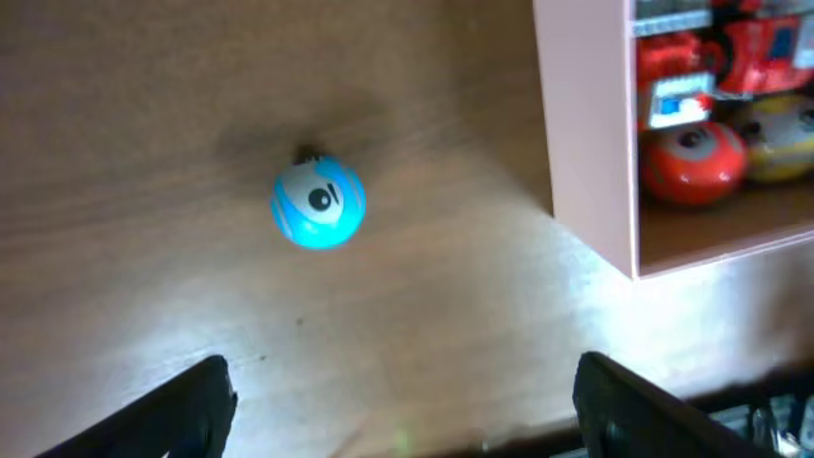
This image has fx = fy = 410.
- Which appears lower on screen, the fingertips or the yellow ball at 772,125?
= The fingertips
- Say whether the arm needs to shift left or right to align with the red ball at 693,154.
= right
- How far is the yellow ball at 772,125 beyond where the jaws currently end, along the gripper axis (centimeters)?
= 19.9
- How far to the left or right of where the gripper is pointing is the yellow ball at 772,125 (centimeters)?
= right: 23.7
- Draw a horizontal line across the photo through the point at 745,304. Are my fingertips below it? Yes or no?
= Yes
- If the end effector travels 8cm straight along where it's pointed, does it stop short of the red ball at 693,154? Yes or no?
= Yes
